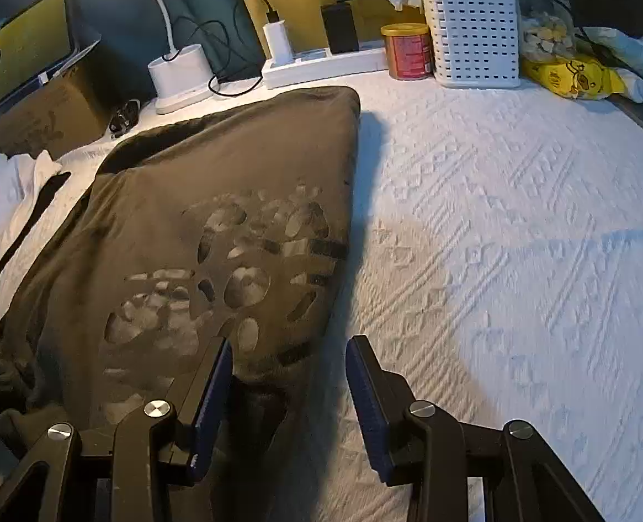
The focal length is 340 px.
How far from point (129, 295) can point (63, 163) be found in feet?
1.260

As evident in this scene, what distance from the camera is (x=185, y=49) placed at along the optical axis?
408 mm

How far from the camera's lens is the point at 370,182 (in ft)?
0.727

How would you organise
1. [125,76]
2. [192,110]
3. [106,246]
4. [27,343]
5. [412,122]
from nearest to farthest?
[27,343]
[106,246]
[412,122]
[192,110]
[125,76]

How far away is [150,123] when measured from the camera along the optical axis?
1.315 ft

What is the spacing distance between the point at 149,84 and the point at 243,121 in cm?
32.6

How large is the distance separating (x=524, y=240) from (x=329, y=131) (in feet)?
0.501

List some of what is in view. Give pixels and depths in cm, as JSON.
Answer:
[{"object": "white basket", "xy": [474, 36], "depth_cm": 25.6}, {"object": "power strip", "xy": [326, 62], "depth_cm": 36.3}, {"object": "red tin", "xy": [409, 53], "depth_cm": 31.0}]

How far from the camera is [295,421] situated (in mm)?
119

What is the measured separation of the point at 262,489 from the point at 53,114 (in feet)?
1.761

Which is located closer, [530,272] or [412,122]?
[530,272]

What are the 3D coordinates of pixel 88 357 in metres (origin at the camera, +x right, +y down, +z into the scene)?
(-0.123, 0.053, 0.145)

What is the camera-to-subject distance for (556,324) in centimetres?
12.9

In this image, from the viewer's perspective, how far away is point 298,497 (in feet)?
0.352

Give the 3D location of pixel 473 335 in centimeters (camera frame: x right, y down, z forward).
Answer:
(6.8, 3.3, 13.8)

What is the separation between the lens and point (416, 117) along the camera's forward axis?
10.66 inches

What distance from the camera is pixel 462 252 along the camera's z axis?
16.9 centimetres

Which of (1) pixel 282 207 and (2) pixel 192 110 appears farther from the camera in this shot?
(2) pixel 192 110
